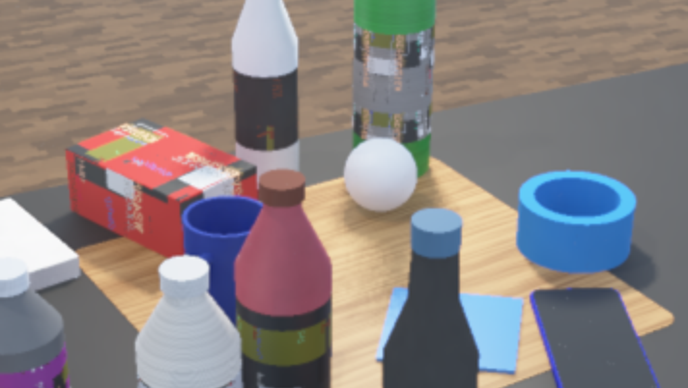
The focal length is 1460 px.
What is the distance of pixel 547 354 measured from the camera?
113.0 cm

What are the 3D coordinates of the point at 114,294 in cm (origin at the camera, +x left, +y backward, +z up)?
(19.0, -121.6, -8.4)

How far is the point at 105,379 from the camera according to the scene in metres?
1.107

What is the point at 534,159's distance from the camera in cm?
145.2

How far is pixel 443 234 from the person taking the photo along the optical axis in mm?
837

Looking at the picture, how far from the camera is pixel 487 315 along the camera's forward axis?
1.183 metres

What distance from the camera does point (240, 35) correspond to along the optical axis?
1.334 m

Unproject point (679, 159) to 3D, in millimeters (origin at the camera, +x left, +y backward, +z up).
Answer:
(-335, -1455, 35)

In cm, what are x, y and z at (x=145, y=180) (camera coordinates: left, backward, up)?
(17.0, -126.2, 1.1)

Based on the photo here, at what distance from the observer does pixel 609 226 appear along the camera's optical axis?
1.236 m

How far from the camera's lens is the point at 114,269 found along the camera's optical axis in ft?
4.110

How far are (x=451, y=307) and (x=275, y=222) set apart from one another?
0.144 m

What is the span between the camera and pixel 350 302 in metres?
1.207
